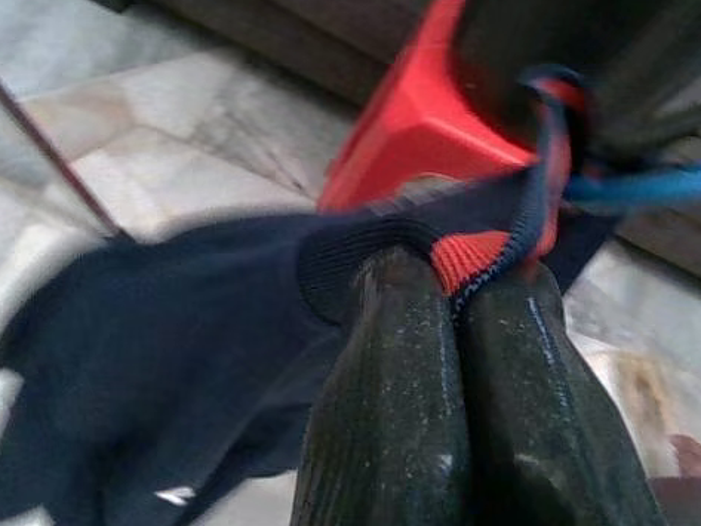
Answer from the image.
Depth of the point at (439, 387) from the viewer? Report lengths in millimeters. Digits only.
61
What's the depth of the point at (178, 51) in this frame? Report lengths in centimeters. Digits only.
101.3
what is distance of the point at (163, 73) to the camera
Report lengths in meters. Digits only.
0.981
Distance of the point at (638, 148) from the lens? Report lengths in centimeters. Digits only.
22.7
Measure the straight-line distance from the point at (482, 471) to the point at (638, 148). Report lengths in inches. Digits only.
8.1
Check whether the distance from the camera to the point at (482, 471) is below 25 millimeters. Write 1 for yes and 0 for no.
0
